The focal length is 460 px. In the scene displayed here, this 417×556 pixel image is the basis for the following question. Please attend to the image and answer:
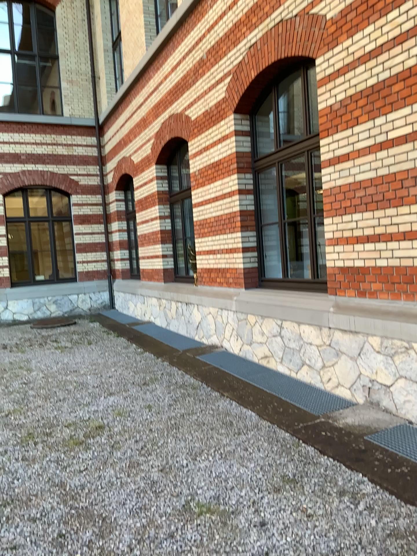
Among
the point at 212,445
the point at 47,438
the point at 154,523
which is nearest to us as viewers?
the point at 154,523

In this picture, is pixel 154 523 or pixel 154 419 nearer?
pixel 154 523

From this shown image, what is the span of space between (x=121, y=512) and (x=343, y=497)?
1318 millimetres

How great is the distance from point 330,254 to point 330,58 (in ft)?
6.14

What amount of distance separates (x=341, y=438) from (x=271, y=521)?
3.70 feet

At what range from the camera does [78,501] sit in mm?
2889

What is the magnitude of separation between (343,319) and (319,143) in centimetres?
173

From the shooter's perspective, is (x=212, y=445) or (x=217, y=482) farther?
(x=212, y=445)

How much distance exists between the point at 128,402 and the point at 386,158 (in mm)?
3339

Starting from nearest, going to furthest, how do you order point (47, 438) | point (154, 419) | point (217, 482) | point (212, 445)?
point (217, 482)
point (212, 445)
point (47, 438)
point (154, 419)

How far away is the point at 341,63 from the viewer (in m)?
4.23

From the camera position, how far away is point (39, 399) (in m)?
4.84

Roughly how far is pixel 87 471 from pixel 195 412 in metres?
1.27

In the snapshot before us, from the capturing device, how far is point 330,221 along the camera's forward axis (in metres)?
4.56

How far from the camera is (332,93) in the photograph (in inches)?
172

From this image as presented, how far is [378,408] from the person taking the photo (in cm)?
398

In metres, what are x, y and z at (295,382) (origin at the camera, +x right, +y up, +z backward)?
(0.93, -1.17, -4.88)

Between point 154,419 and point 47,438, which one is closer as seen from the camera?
point 47,438

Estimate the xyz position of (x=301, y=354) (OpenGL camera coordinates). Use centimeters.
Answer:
(102, -89, -499)

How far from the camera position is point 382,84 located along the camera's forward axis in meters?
3.80

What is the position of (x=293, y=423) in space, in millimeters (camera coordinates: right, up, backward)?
(714, -1264, -3834)

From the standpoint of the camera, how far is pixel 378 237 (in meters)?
3.98

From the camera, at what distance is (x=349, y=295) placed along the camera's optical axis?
14.5ft
